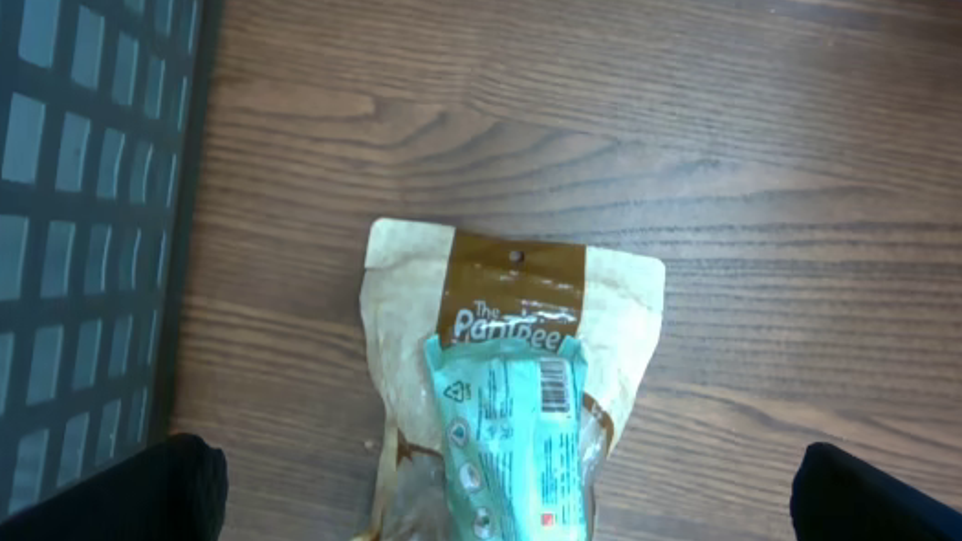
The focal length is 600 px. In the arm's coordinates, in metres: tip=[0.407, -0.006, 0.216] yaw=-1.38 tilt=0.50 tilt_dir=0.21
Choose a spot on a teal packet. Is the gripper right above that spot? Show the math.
Teal packet: at (506, 384)
Going straight down, the gripper lands at: (502, 348)
Offset right in the picture ≈ 0.001 m
Offset up in the picture ≈ -0.015 m
Picture right, in the arm's axes = (cos(yaw), sin(yaw)) = (cos(-1.38), sin(-1.38)) = (0.190, -0.982)
Picture up, in the arm's axes = (-sin(yaw), cos(yaw)) = (0.982, 0.190)
Move = offset right × picture right + offset up × picture up = 0.001 × (0.190, -0.982) + (-0.015) × (0.982, 0.190) = (-0.015, -0.004) m
Goal = tip + move = (0.407, -0.006) + (-0.015, -0.004) = (0.392, -0.010) m
Length of the move = √((-0.015)² + (-0.004)²) = 0.016 m
Lined up (within 0.02 m)? 0.016 < 0.02, so yes
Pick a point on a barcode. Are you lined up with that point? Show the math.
Barcode: at (556, 367)
Going straight down, the gripper lands at: (502, 348)
Offset right in the picture ≈ 0.025 m
Offset up in the picture ≈ -0.009 m
Picture right, in the arm's axes = (cos(yaw), sin(yaw)) = (cos(-1.38), sin(-1.38)) = (0.190, -0.982)
Picture up, in the arm's axes = (-sin(yaw), cos(yaw)) = (0.982, 0.190)
Move = offset right × picture right + offset up × picture up = 0.025 × (0.190, -0.982) + (-0.009) × (0.982, 0.190) = (-0.004, -0.026) m
Goal = tip + move = (0.407, -0.006) + (-0.004, -0.026) = (0.403, -0.032) m
Length of the move = √((-0.004)² + (-0.026)²) = 0.026 m
Lined up (within 0.02 m)? 0.026 ≥ 0.02, so no
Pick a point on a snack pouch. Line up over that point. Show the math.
Snack pouch: at (486, 305)
Going straight down, the gripper lands at: (502, 348)
Offset right in the picture ≈ -0.008 m
Offset up in the picture ≈ 0.020 m
Picture right, in the arm's axes = (cos(yaw), sin(yaw)) = (cos(-1.38), sin(-1.38)) = (0.190, -0.982)
Picture up, in the arm's axes = (-sin(yaw), cos(yaw)) = (0.982, 0.190)
Move = offset right × picture right + offset up × picture up = -0.008 × (0.190, -0.982) + 0.020 × (0.982, 0.190) = (0.018, 0.012) m
Goal = tip + move = (0.407, -0.006) + (0.018, 0.012) = (0.425, 0.006) m
Length of the move = √(0.018² + 0.012²) = 0.022 m
Lined up before moving (within 0.02 m)? 0.022 ≥ 0.02, so no
